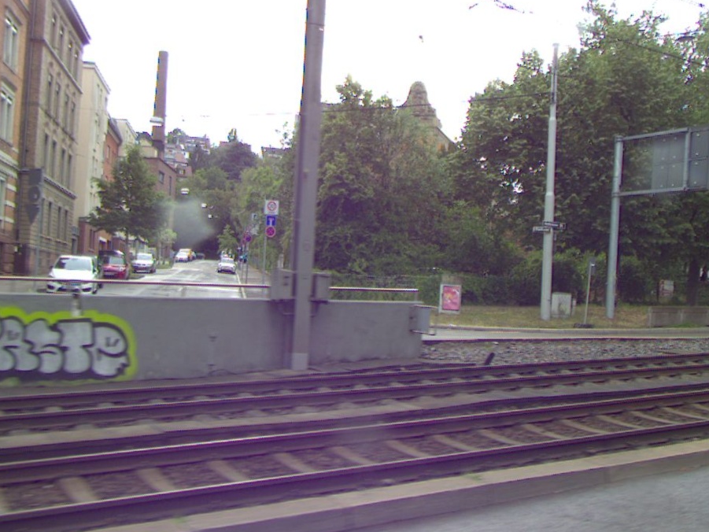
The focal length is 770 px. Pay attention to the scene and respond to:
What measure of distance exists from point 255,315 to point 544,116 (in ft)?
75.7

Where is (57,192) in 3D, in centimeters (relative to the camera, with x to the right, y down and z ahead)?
(-1840, -438, 4674)

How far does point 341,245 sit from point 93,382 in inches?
1003

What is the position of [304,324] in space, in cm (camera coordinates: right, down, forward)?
(-86, 96, 1310)

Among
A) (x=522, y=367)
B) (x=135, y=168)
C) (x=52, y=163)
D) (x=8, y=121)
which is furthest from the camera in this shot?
(x=135, y=168)

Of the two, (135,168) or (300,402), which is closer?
(300,402)

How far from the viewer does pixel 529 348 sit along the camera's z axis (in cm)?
1589

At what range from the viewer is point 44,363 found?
35.6 ft

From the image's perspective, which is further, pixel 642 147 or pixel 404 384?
pixel 642 147

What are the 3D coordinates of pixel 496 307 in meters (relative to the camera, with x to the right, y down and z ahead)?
(5.41, 1.55, 30.30)

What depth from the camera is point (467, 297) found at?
35466 millimetres

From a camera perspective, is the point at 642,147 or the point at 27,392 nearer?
the point at 27,392

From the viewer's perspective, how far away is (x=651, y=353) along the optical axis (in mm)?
16239

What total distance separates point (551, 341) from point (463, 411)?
8.60m

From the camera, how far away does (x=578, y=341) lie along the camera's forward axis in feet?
57.1

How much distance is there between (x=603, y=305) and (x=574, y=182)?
534 centimetres

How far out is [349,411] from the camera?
28.2 ft

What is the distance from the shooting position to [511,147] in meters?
33.4

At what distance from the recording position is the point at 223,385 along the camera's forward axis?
10555 mm

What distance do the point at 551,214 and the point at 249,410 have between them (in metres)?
27.4

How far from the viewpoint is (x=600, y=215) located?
111 ft

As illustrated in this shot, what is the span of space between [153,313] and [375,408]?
14.7 ft

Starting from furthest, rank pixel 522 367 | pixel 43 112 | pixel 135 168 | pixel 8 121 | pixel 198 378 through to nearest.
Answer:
1. pixel 135 168
2. pixel 43 112
3. pixel 8 121
4. pixel 522 367
5. pixel 198 378
